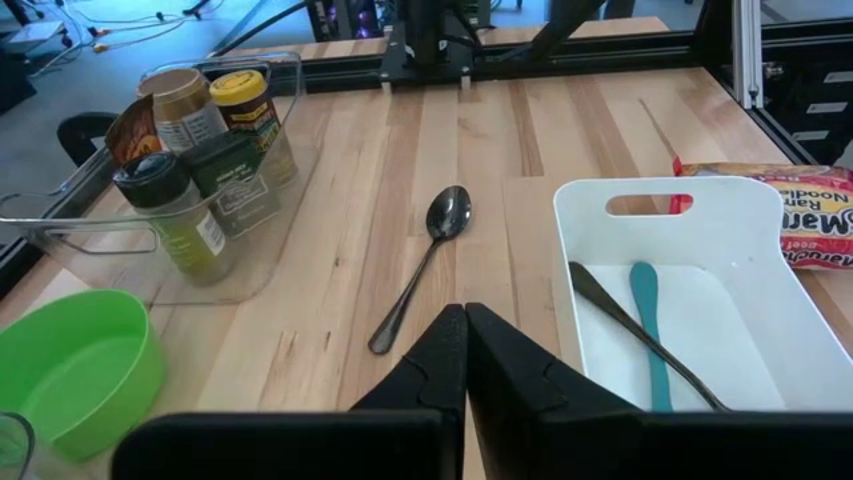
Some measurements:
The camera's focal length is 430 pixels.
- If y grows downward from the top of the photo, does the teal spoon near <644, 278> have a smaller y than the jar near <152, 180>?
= no
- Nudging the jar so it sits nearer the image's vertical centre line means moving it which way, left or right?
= right
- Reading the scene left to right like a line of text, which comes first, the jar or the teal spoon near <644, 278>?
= the jar
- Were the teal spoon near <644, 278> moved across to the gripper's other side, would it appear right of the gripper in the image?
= no
